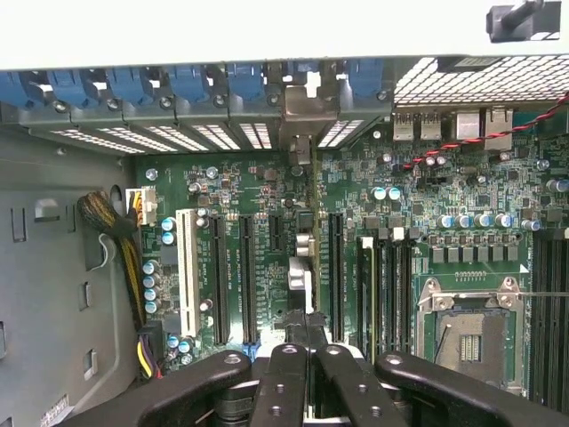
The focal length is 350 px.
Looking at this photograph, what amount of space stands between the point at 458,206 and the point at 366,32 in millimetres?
186

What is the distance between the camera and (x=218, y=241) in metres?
0.24

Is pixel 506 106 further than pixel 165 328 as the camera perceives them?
No

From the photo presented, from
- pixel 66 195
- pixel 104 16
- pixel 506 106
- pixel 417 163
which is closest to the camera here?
pixel 104 16

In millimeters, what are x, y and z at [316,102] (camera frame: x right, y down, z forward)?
(12, -44, 133)

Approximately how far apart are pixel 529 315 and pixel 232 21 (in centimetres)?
27.5

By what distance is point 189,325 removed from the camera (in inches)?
9.29

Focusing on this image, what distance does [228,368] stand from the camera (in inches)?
3.80

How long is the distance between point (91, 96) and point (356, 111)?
0.318ft

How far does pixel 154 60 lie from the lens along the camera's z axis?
9.1 cm

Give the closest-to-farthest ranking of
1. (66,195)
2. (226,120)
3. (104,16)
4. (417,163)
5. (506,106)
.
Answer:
1. (104,16)
2. (226,120)
3. (66,195)
4. (506,106)
5. (417,163)

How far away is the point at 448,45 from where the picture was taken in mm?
90

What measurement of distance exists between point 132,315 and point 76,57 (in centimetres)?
19.4

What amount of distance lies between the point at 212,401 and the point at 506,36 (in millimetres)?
125

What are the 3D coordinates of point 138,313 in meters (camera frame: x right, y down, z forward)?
(-0.101, 0.066, 0.241)

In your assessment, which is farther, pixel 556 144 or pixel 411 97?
pixel 556 144

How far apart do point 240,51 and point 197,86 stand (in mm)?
35

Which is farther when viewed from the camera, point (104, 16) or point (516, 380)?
point (516, 380)

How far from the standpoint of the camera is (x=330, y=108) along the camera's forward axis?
0.13 metres

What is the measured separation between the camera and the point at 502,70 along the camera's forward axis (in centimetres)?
15.1

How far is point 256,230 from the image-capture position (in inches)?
9.57

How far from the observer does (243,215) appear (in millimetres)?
239

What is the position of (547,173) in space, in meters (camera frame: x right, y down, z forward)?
(0.184, -0.031, 0.241)
